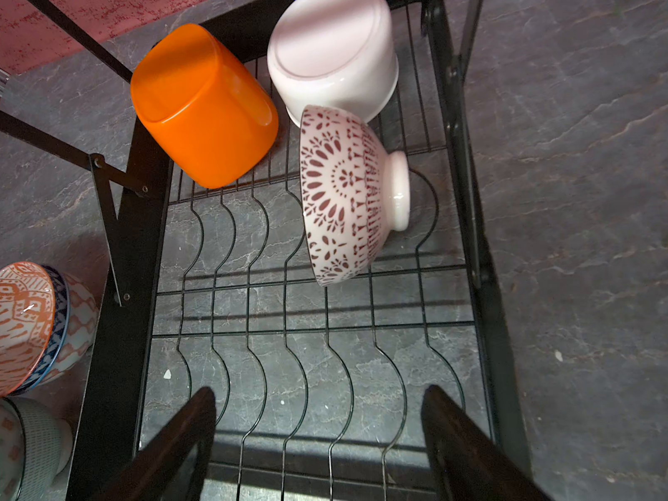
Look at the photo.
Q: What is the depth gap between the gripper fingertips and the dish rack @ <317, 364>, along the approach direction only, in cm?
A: Approx. 10.5 cm.
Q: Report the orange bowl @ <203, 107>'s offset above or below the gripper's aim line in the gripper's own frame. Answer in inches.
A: Up: 3.1 in.
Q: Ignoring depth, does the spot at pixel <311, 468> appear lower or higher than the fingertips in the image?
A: Lower.
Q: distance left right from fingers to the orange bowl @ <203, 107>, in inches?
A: Left: 3.2 in.
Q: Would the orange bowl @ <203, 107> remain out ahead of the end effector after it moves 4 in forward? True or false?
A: True.
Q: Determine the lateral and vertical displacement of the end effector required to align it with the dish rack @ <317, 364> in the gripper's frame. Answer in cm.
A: Right: 0.5 cm; down: 10.2 cm.
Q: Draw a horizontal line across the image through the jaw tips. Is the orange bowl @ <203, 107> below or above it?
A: Above.
